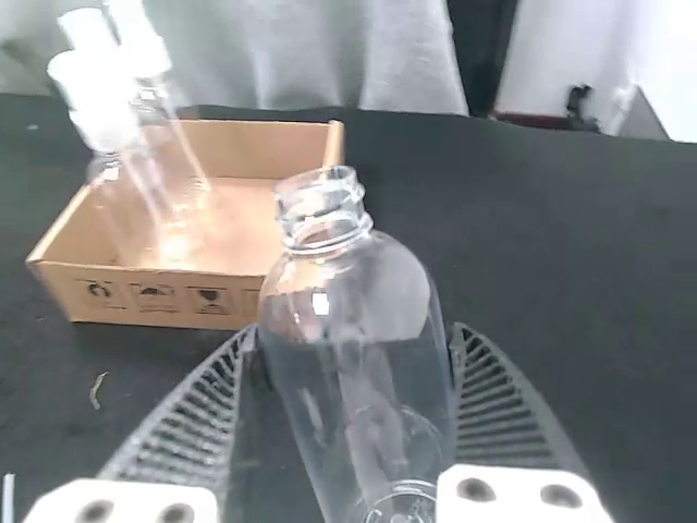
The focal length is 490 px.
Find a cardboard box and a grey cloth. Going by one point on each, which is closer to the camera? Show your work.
Cardboard box: pixel (243, 155), depth ≈ 36.2 cm
Grey cloth: pixel (243, 53), depth ≈ 40.1 cm
Depths: 36.2 < 40.1
Closer to the camera: cardboard box
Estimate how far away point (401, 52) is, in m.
0.38
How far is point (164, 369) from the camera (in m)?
0.27
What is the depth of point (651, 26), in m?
0.83
